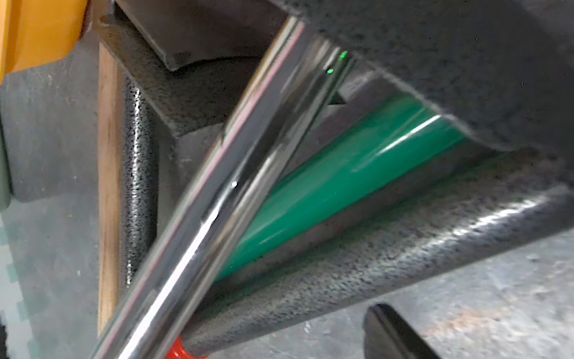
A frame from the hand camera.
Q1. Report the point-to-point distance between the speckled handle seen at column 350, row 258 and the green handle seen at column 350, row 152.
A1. 3.3cm

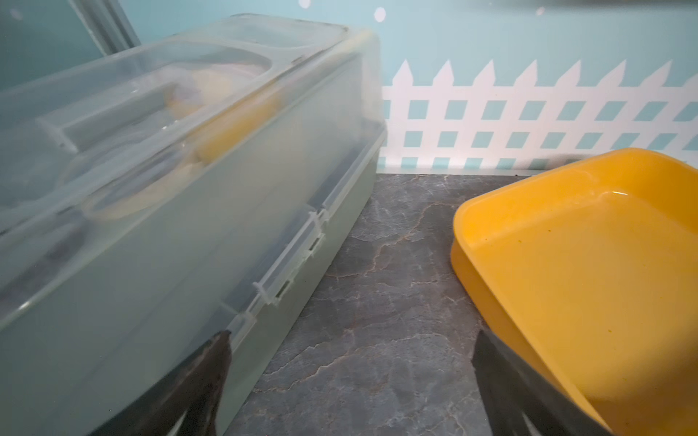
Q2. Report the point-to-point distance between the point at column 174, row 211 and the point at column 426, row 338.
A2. 24.8cm

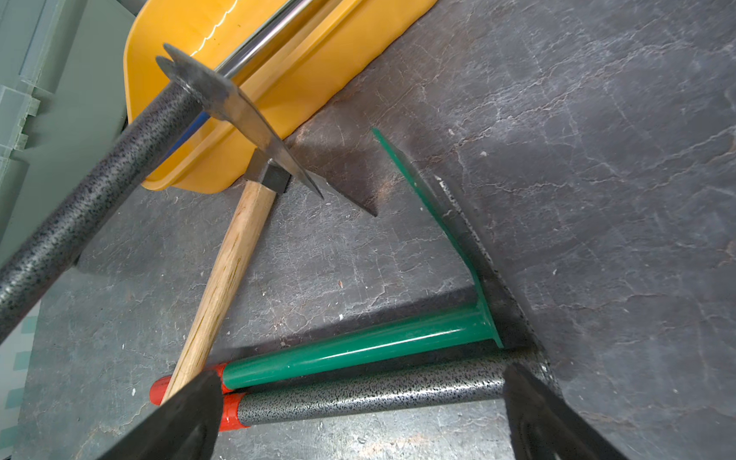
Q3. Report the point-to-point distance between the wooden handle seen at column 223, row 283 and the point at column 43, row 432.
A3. 45.4cm

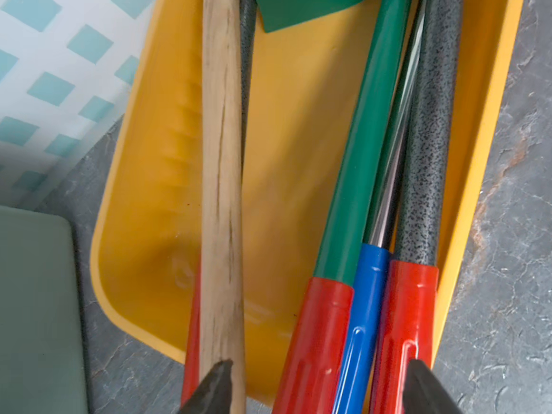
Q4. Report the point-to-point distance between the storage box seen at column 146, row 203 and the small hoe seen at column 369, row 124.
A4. 18.6cm

